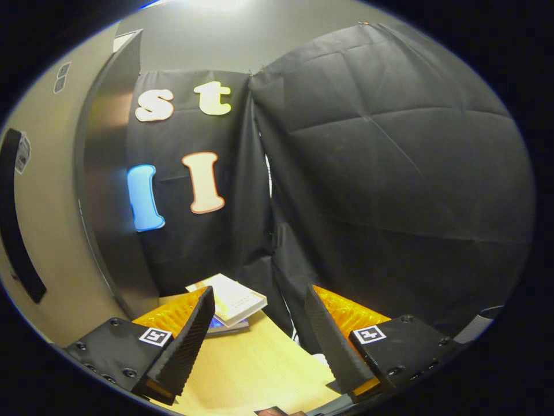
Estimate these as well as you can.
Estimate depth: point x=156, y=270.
I'd say 620 mm.
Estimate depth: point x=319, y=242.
I'd say 721 mm.
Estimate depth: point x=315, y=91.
I'd say 544 mm.
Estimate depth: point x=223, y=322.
I'd say 428 mm.
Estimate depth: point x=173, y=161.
I'd say 671 mm.
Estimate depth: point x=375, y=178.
I'd say 471 mm.
